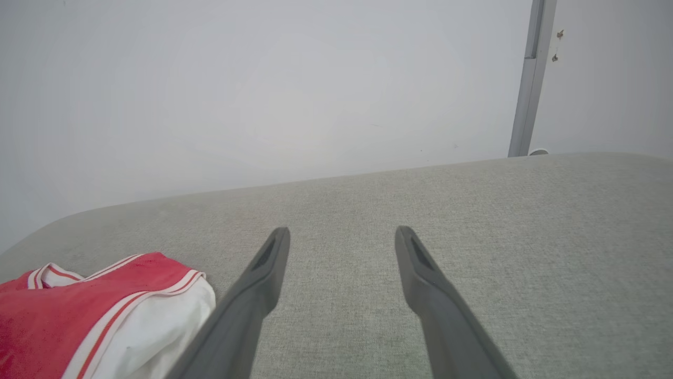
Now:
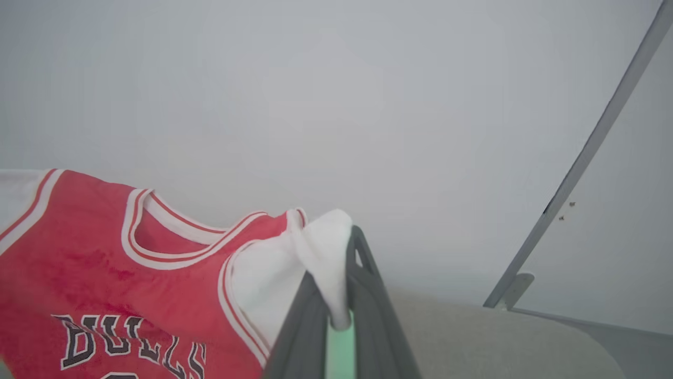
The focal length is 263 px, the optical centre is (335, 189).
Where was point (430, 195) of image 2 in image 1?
[399, 56]
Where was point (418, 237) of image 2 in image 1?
[403, 121]
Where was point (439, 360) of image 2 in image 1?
[449, 186]
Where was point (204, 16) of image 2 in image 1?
out of view
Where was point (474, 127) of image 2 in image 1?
out of view
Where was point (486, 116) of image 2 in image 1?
out of view
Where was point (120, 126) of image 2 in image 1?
[67, 84]
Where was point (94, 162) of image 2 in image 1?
[52, 143]
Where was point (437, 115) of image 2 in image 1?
out of view
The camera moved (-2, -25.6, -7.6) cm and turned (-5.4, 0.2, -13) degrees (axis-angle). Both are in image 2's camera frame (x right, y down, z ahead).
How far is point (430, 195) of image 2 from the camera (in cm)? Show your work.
In image 1: (399, 56)
Lens distortion: small
Corrected for the turn = (399, 56) rotated by (5.4, -0.2, 13) degrees = (434, 43)
Parallax in y = 43 - 195 = -152 px
Pixels from centre = 43 - 189 = -146 px
Depth = (focal length * move down - pixels from centre * move ahead) / parallax = (263 * (-25.6) - (-146) * (-7.6)) / (-152) = (-6732.8 - 1109.6) / (-152) = -7842.4 / (-152) = 51.6 cm
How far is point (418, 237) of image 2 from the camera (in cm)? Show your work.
In image 1: (403, 121)
Lens distortion: small
Corrected for the turn = (403, 121) rotated by (5.4, -0.2, 13) degrees = (421, 112)
Parallax in y = 112 - 237 = -125 px
Pixels from centre = 112 - 189 = -77 px
Depth = (focal length * move down - pixels from centre * move ahead) / parallax = (263 * (-25.6) - (-77) * (-7.6)) / (-125) = (-6732.8 - 585.2) / (-125) = -7318 / (-125) = 58.5 cm
